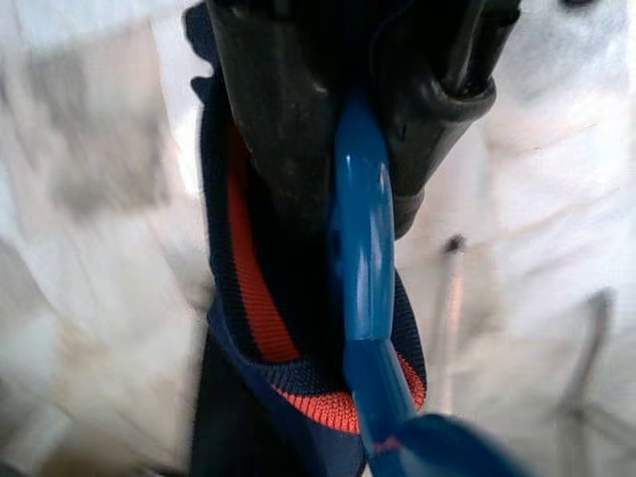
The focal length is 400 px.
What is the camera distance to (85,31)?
67.5 cm

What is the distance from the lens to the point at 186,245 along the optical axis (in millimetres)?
828

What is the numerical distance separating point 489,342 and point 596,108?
1.684ft

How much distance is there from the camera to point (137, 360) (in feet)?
3.11

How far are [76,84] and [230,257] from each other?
31.84 inches

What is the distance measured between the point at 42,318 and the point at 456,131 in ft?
3.58

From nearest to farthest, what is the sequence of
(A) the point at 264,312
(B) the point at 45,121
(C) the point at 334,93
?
1. (C) the point at 334,93
2. (A) the point at 264,312
3. (B) the point at 45,121

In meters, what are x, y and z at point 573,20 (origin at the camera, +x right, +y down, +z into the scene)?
(0.420, -0.365, 0.646)

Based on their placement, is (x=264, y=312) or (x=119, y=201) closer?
(x=264, y=312)

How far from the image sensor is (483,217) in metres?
0.78

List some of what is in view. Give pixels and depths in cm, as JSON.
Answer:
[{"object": "navy collar", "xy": [307, 384], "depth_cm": 8.0}]

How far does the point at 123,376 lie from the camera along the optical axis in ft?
3.18

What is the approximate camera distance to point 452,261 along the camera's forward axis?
821 millimetres

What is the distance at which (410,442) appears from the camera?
65 millimetres

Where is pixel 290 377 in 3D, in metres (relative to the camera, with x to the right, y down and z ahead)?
(-0.006, 0.027, 0.081)

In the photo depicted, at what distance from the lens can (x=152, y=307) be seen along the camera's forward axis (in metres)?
0.89

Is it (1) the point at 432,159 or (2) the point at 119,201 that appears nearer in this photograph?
(1) the point at 432,159

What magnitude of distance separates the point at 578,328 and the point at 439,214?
0.43m
